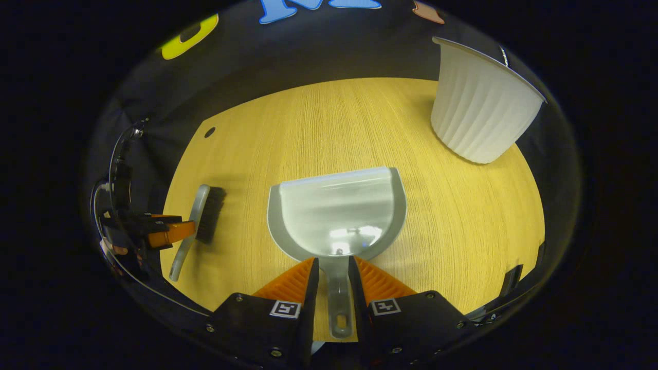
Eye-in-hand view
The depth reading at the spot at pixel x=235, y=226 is 9.1 in.
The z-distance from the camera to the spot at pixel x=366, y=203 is 8.2 in.
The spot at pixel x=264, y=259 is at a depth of 7.9 in.
